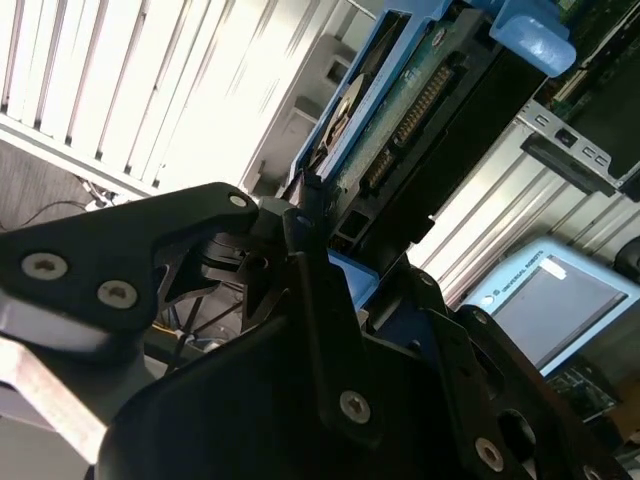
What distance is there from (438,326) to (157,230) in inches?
2.74

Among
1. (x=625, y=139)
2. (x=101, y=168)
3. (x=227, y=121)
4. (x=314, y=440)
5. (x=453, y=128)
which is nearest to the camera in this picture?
(x=314, y=440)

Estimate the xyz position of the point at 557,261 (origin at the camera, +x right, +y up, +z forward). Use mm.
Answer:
(340, -33, 560)

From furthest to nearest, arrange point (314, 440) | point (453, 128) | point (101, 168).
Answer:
point (101, 168)
point (453, 128)
point (314, 440)

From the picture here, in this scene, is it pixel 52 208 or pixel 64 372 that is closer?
pixel 64 372

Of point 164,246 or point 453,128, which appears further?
point 453,128

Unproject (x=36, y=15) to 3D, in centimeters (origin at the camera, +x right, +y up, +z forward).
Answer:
(-31.6, 25.0, 44.0)

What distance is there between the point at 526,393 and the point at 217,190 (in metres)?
0.095

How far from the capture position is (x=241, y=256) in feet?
0.361

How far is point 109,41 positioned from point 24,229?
481 mm

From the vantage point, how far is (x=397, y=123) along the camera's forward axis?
0.389ft

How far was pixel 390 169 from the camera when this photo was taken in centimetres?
12.2

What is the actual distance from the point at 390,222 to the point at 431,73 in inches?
1.78

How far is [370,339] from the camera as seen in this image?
0.091 m

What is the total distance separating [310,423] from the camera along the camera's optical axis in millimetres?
63

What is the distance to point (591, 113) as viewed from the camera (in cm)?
44.0

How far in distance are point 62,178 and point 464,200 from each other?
4.898 feet

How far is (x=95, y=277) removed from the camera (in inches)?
2.71

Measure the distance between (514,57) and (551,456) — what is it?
0.096 metres

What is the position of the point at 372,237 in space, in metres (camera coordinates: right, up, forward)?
(0.018, 0.000, 0.129)

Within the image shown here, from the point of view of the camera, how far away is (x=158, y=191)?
55.4 cm

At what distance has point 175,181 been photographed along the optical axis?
1.790ft

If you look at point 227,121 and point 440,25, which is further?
point 227,121
